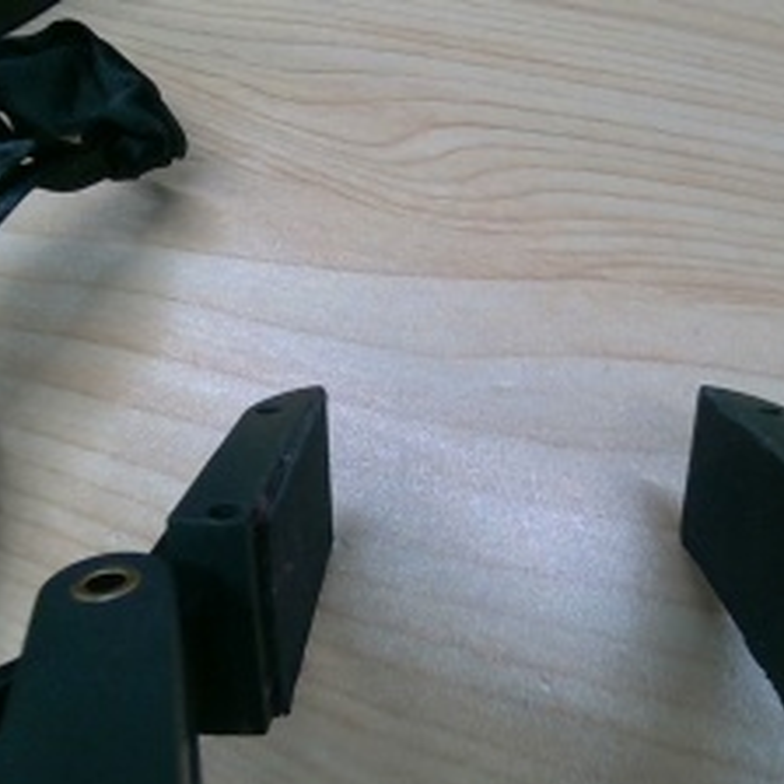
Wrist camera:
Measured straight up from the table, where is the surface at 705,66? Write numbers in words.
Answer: zero centimetres
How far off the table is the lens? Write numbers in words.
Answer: eleven centimetres
